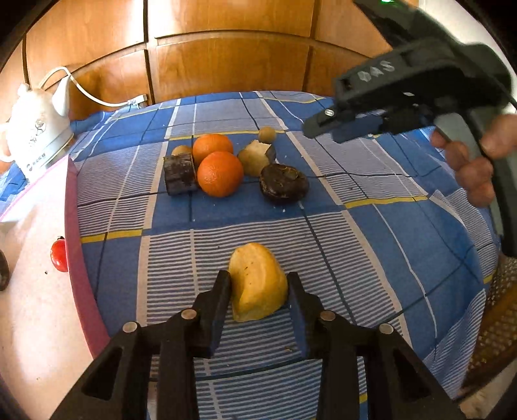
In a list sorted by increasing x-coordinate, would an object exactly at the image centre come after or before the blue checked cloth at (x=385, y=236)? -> Before
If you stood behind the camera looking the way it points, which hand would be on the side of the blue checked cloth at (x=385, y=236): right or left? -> Right
